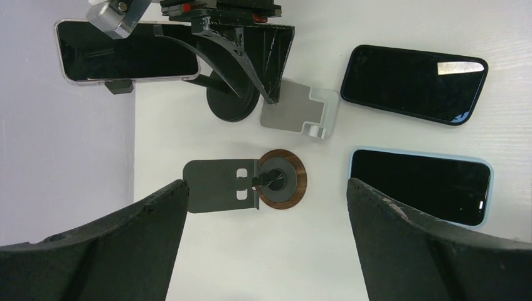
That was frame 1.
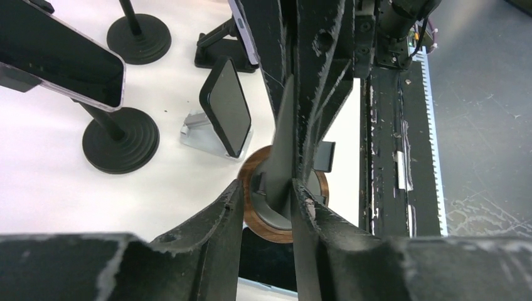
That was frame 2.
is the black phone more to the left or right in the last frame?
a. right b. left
b. left

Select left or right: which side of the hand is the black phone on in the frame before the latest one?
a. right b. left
a. right

